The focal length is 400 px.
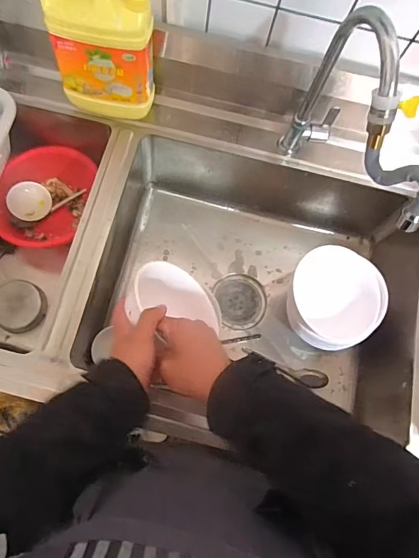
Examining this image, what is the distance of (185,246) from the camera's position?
2.783 feet

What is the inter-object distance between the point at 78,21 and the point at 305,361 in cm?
69.2

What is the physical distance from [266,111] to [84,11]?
1.121 feet

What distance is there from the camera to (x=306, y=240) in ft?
2.842

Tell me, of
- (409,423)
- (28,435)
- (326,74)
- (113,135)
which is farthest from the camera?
(113,135)

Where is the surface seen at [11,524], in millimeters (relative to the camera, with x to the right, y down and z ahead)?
(-172, 213, 339)

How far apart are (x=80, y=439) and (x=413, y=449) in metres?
0.476

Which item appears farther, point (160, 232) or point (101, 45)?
point (160, 232)

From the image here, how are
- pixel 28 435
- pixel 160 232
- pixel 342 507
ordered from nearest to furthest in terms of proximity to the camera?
pixel 342 507
pixel 28 435
pixel 160 232

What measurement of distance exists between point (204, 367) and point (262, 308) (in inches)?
14.57

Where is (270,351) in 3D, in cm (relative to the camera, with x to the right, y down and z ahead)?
(12.1, 14.5, 80.2)

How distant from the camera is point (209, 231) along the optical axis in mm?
862

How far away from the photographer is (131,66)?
570 mm

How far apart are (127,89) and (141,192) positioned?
250 millimetres

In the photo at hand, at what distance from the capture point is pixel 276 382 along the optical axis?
406mm

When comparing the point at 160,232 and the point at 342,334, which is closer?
the point at 342,334

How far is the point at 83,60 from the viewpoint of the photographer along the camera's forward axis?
0.572m

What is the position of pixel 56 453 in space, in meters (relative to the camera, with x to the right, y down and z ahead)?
(-0.149, 0.169, 0.381)

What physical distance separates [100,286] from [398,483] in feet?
1.624

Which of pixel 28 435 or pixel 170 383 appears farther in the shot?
pixel 170 383

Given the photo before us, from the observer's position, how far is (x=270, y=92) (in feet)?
2.323

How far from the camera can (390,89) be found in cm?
41.2

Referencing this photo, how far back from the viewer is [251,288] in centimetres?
82.8
